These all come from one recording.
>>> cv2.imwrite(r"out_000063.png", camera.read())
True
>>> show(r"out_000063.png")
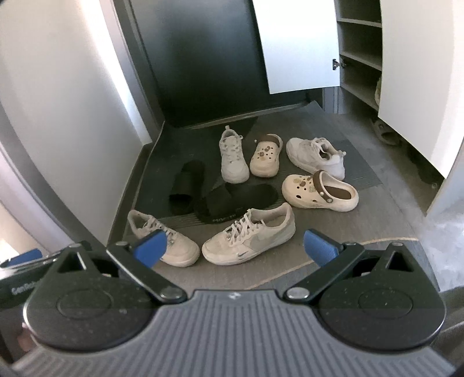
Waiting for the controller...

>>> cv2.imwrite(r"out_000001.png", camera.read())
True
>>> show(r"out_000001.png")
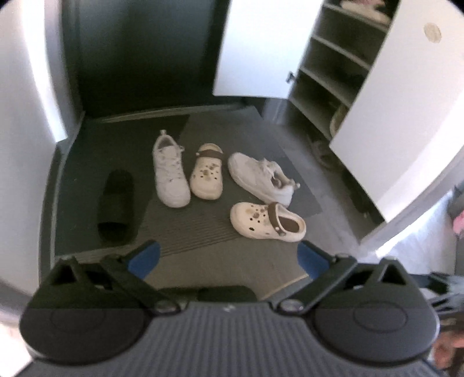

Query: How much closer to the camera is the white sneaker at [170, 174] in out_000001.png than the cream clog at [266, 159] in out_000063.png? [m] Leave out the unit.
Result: 0.124
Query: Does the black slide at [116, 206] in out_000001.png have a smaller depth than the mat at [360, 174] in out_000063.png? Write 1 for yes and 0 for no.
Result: 1
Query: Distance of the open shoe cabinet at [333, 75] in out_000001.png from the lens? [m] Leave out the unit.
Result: 0.833
